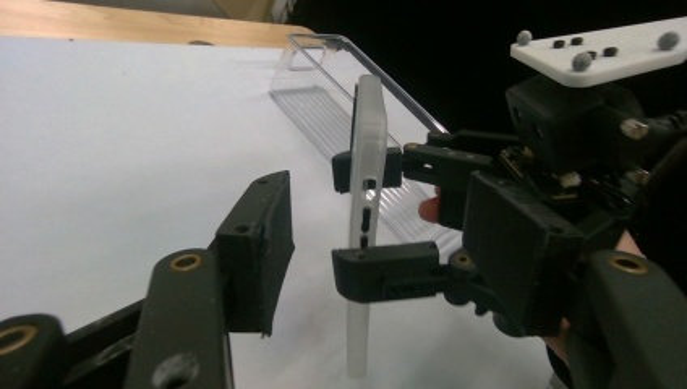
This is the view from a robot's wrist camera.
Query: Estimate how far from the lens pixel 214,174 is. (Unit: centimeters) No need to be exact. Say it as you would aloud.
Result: Thirty centimetres
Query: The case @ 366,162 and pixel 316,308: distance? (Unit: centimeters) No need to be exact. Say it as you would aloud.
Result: Seventeen centimetres
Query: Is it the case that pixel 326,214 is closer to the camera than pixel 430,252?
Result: No
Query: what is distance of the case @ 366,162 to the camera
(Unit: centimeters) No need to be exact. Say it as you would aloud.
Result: Twelve centimetres
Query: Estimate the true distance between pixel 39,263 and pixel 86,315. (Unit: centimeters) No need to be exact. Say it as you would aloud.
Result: Four centimetres
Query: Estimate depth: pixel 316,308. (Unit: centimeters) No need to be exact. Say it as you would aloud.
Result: Twenty-six centimetres
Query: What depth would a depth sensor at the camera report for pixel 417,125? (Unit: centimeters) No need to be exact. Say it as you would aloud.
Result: Fifty-two centimetres
